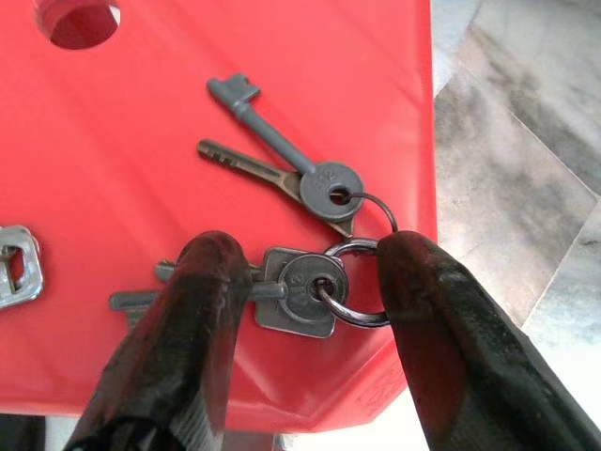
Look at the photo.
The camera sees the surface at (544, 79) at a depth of 0.636m.
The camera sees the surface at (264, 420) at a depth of 0.104m.
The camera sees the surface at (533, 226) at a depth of 0.571m.
